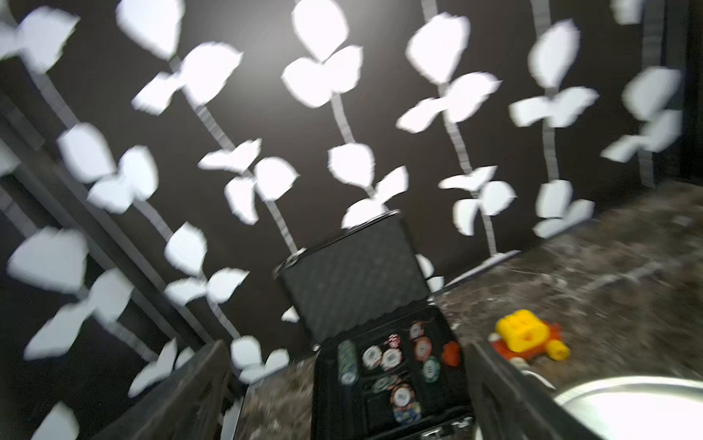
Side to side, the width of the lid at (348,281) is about 196 millimetres.
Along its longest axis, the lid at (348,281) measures 289 millimetres.
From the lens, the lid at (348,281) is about 544 millimetres away.
